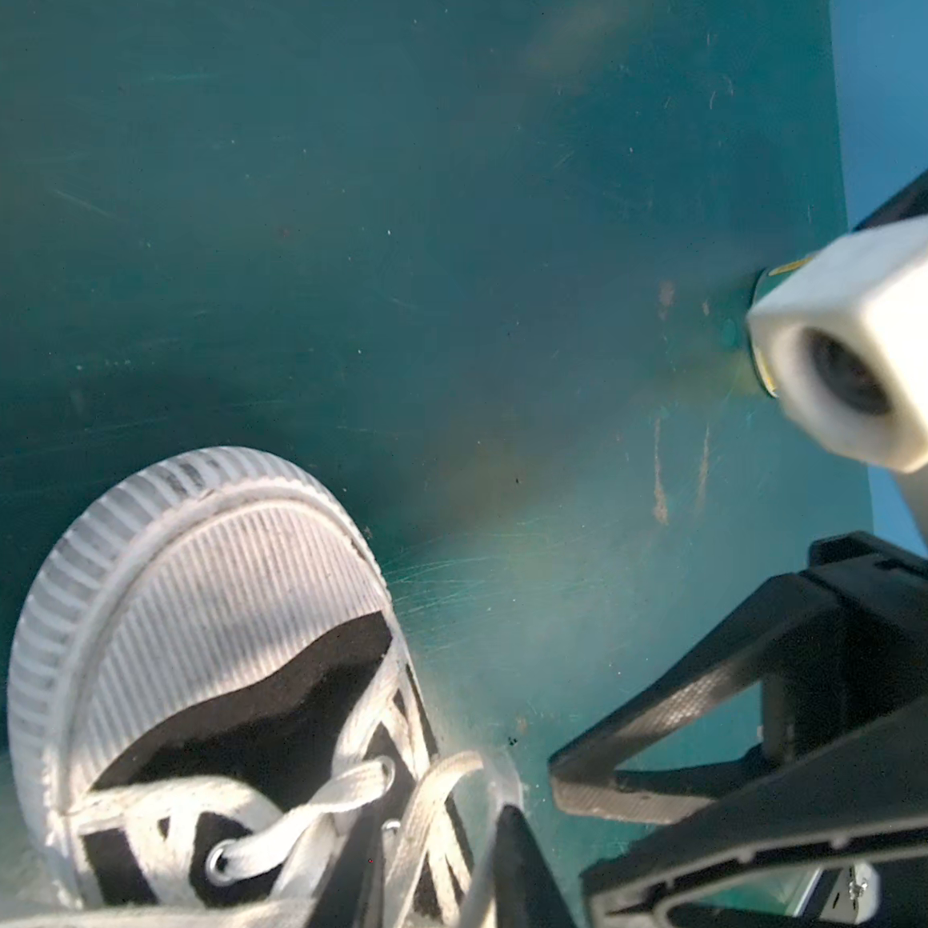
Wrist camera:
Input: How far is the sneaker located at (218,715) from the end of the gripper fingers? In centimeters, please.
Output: 5.0 centimeters
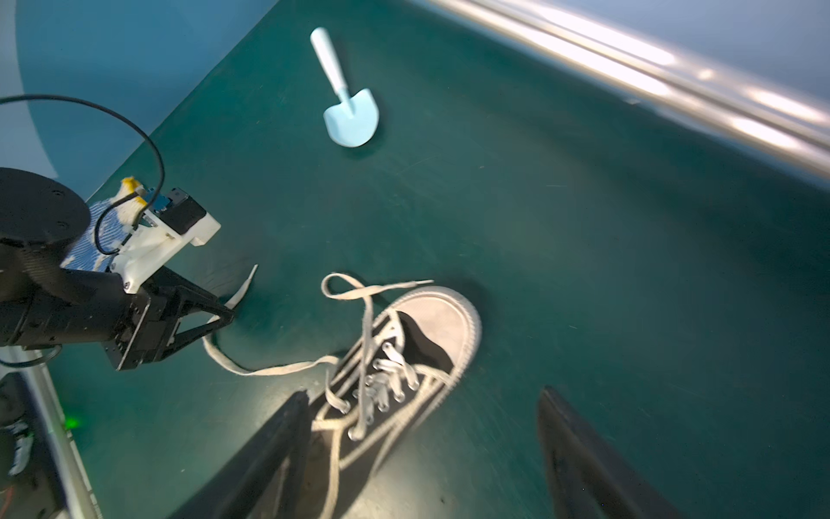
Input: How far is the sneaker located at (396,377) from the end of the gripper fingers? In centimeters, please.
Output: 17.2 centimeters
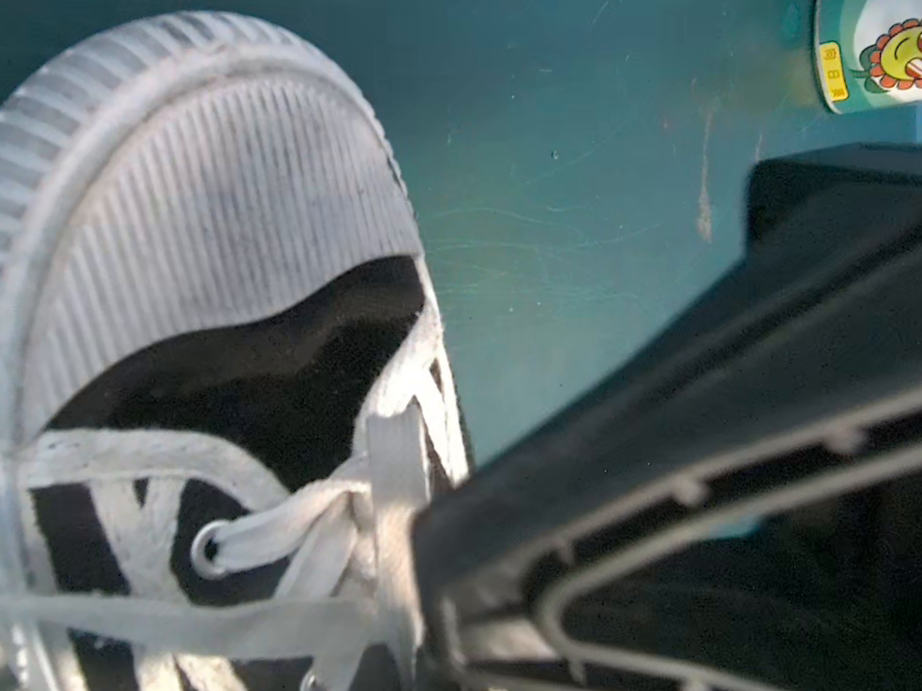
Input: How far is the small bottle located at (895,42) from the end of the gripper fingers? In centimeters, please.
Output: 35.9 centimeters
